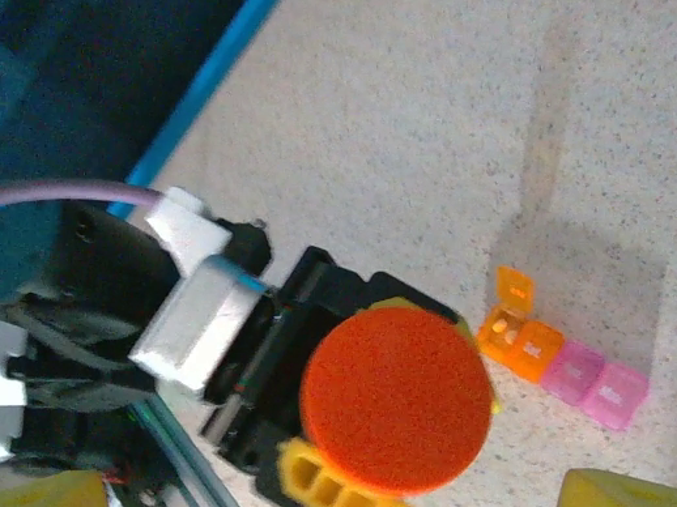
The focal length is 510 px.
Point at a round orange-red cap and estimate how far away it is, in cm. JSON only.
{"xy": [395, 388], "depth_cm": 13.2}
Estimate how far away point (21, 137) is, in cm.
63.9
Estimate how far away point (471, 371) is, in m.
0.133
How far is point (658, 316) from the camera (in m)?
0.347
